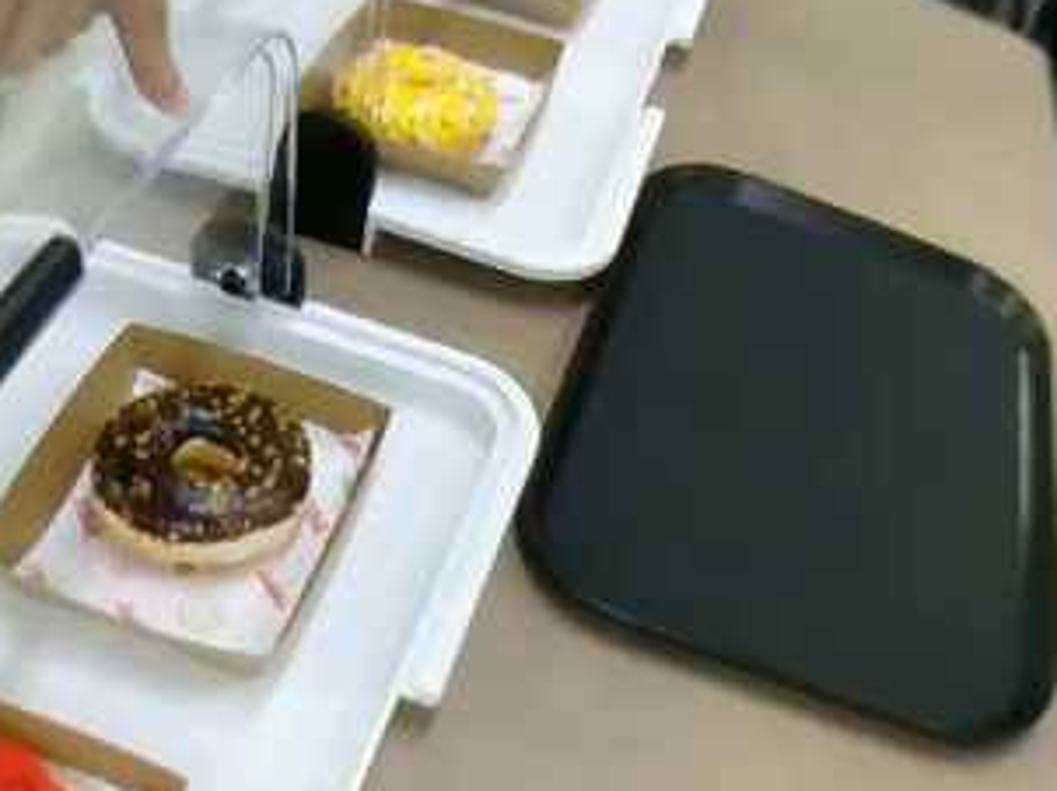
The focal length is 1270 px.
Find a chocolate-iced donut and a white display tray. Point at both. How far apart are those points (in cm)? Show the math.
Chocolate-iced donut: at (204, 460), depth ≈ 52.8 cm
White display tray: at (554, 222), depth ≈ 68.6 cm
Offset in the image plane ≈ 22.1 cm
Depth offset = 68.6 - 52.8 = 15.8 cm
Straight-line distance = √(offset in the image plane² + depth offset²) = √(22.1² + 15.8²) = 27.2 cm
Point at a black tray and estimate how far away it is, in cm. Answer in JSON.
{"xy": [796, 484], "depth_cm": 59.2}
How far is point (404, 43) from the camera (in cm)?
78.0
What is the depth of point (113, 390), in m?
0.560
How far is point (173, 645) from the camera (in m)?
0.493
